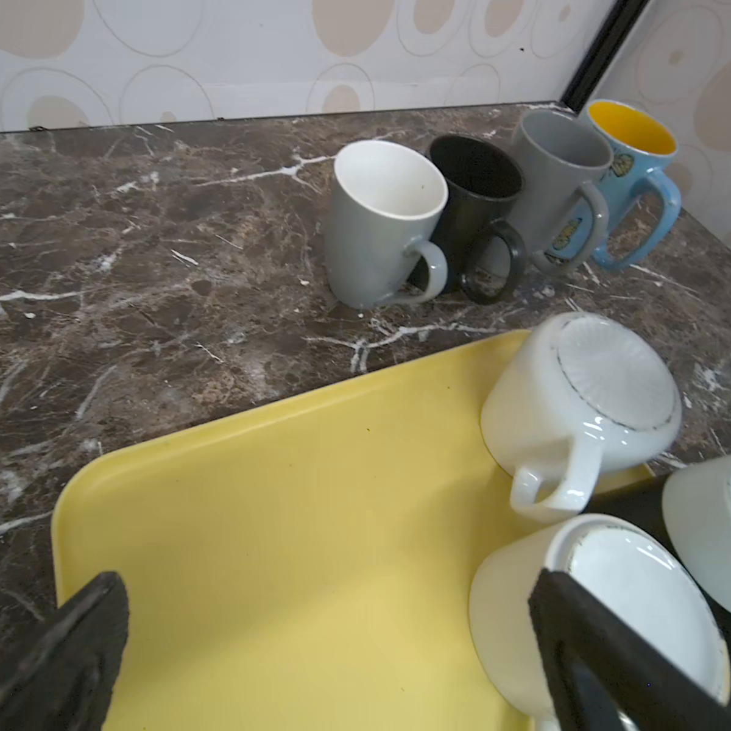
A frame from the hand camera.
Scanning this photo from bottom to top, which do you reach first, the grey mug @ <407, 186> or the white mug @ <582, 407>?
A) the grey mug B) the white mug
B) the white mug
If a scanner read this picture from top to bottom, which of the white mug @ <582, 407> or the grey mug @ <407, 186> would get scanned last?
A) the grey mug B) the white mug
B) the white mug
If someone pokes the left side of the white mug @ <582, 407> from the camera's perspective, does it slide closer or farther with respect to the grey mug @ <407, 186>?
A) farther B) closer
A) farther
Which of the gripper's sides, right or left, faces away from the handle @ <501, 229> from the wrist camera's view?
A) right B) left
B) left
